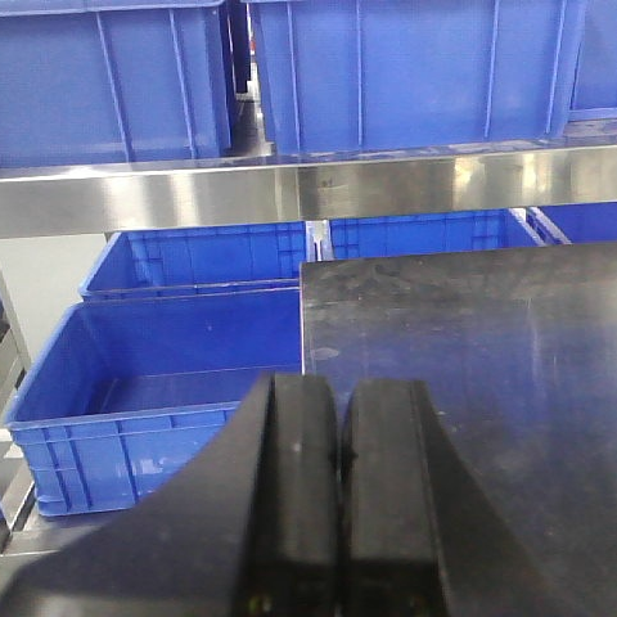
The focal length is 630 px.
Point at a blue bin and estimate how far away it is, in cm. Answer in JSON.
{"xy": [370, 73], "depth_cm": 63.0}
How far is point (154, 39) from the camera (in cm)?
59.6
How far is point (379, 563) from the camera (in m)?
0.07
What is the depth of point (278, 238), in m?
1.48
